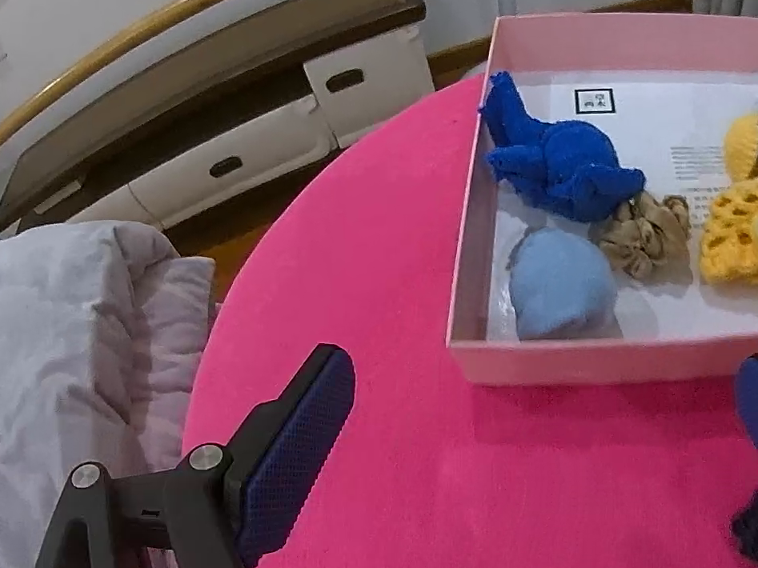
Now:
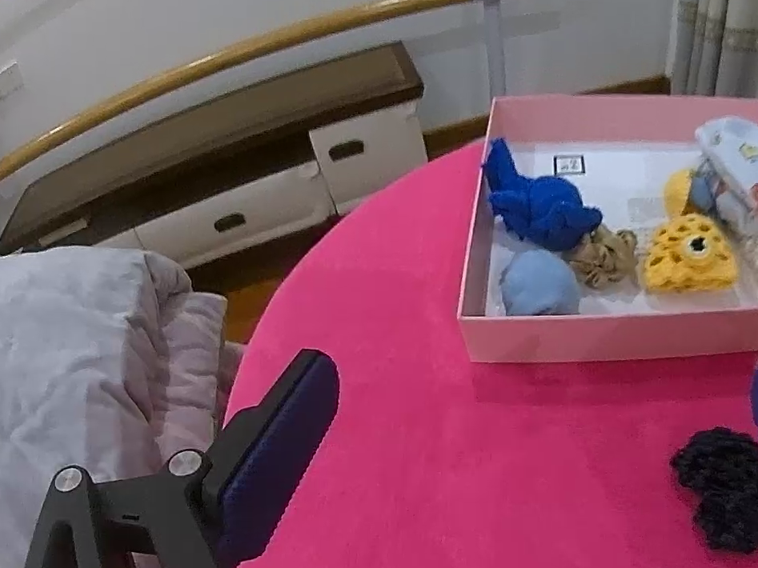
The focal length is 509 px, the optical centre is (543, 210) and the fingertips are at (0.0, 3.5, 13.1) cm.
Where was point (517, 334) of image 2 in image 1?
[529, 360]
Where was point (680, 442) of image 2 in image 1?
[742, 499]
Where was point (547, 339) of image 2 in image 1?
[569, 369]
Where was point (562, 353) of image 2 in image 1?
[590, 374]
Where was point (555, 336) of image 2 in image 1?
[580, 366]
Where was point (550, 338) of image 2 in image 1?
[572, 368]
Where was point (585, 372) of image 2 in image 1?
[620, 398]
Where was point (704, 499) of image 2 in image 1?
out of view
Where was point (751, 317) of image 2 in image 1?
out of view
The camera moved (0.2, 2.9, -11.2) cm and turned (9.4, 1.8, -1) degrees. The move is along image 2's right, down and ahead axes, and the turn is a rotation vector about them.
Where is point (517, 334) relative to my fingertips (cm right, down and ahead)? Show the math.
Match in image 1: (529, 360)
Lens distortion: small
Corrected for the turn = (529, 360) rotated by (-9.4, -1.8, 1) degrees = (508, 456)
Shift in y = 456 - 334 = 122 px
Pixels from centre = 456 - 210 = 246 px
Depth = (focal length · move down - pixels from centre · move ahead) / shift = (509 · 2.9 - 246 · (-11.2)) / 122 = (1476.1 - (-2755.2)) / 122 = 4231.3 / 122 = 34.7 cm
Right of the camera ≈ -1.8 cm
Down from the camera ≈ 8.7 cm
Offset = (right, down, depth) - fingertips = (-1.8, 8.7, 34.7) - (0.0, 3.5, 13.1) = (-1.8, 5.2, 21.6) cm
Would the fingertips close on that exact spot? no
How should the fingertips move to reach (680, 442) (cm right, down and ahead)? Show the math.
Match in image 1: (742, 499)
Lens distortion: too large to triangulate
Estimated depth ≈ 31.3 cm
Right of the camera ≈ 9.3 cm
Down from the camera ≈ 15.9 cm
Offset = (right, down, depth) - fingertips = (9.3, 15.9, 31.3) - (0.0, 3.5, 13.1) = (9.3, 12.4, 18.2) cm
Would the fingertips close on that exact spot? no
